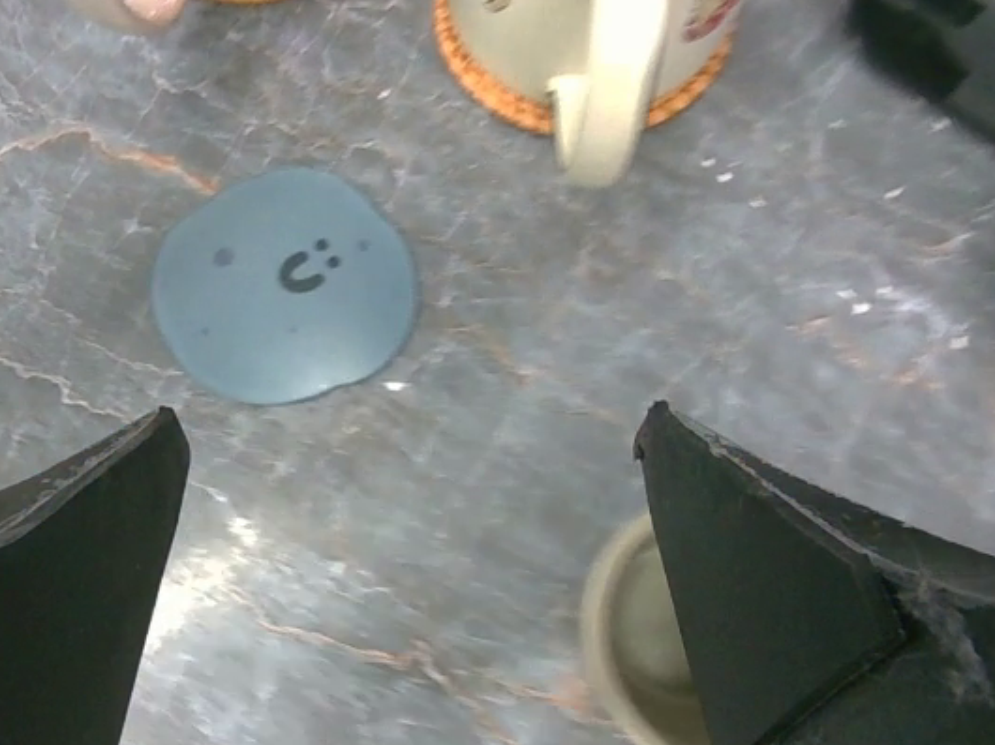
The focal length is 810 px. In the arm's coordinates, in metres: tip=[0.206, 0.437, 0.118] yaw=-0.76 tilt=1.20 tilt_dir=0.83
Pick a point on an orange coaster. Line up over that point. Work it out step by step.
Orange coaster: pixel (526, 113)
Where the gripper would land: (431, 498)
Gap right in the picture ≈ 0.033 m
Gap up in the picture ≈ 0.129 m
Picture right, in the arm's axes = (cos(yaw), sin(yaw)) = (cos(-0.76), sin(-0.76)) = (0.725, -0.689)
Picture up, in the arm's axes = (-sin(yaw), cos(yaw)) = (0.689, 0.725)
Move = gap right · picture right + gap up · picture up = 0.033 · (0.725, -0.689) + 0.129 · (0.689, 0.725) = (0.113, 0.071) m
Goal = tip + move = (0.206, 0.437) + (0.113, 0.071) = (0.319, 0.508) m
Distance to move = √(0.113² + 0.071²) = 0.133 m
Already lined up (within 0.02 m)? 0.133 ≥ 0.02, so no
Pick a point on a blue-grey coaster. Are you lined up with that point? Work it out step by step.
Blue-grey coaster: pixel (282, 269)
Where the gripper would land: (431, 498)
Gap right in the picture ≈ -0.050 m
Gap up in the picture ≈ 0.076 m
Picture right, in the arm's axes = (cos(yaw), sin(yaw)) = (cos(-0.76), sin(-0.76)) = (0.725, -0.689)
Picture up, in the arm's axes = (-sin(yaw), cos(yaw)) = (0.689, 0.725)
Move = gap right · picture right + gap up · picture up = -0.050 · (0.725, -0.689) + 0.076 · (0.689, 0.725) = (0.016, 0.090) m
Goal = tip + move = (0.206, 0.437) + (0.016, 0.090) = (0.222, 0.527) m
Distance to move = √(0.016² + 0.090²) = 0.091 m
Lined up (within 0.02 m)? 0.091 ≥ 0.02, so no
